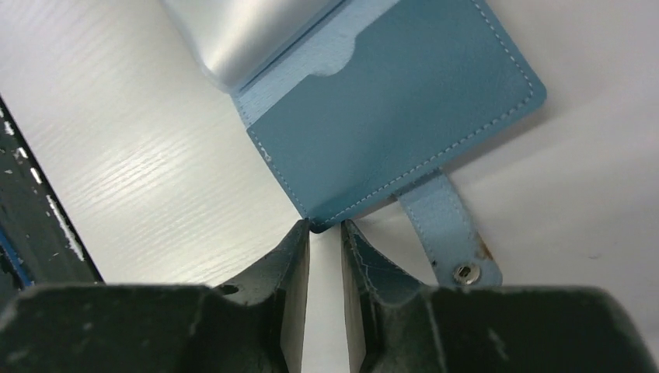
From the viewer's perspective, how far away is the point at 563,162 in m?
0.125

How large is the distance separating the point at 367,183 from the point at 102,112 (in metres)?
0.157

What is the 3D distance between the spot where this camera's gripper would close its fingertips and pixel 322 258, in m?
0.023

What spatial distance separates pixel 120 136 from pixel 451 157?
17.4 centimetres

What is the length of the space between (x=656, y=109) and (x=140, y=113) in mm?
223

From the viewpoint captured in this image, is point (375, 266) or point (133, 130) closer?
point (375, 266)

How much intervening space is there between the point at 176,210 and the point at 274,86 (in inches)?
3.63

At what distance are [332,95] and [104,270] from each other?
18.7 cm

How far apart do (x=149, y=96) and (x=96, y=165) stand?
59 millimetres

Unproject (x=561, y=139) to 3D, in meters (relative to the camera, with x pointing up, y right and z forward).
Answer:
(0.018, 0.087, 0.123)

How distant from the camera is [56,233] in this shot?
21.9 centimetres

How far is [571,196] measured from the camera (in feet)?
0.414

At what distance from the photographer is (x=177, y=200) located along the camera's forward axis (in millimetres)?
184

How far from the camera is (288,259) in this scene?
9.6 cm

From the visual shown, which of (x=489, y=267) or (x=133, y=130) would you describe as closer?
(x=489, y=267)

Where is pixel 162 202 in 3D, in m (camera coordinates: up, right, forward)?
(-0.008, -0.093, 0.187)

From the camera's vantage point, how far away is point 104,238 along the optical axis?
208mm

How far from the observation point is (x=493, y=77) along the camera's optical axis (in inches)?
4.62

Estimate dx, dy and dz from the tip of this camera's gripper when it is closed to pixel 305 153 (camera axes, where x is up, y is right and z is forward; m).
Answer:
(0.032, -0.008, -0.004)

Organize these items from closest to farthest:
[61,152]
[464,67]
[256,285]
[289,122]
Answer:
[256,285] → [464,67] → [289,122] → [61,152]

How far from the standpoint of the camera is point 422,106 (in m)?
0.126

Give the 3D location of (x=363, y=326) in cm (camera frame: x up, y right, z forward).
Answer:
(-2.6, 0.7, 6.3)

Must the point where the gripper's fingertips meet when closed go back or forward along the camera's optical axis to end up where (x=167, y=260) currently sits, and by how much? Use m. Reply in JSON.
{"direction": "forward", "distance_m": 0.045}

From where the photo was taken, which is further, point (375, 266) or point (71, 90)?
point (71, 90)

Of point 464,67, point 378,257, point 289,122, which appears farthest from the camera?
point 289,122

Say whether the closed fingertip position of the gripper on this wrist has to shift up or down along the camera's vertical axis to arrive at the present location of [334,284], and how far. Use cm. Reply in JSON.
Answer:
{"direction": "down", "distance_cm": 3.0}

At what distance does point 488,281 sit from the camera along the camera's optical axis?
136mm
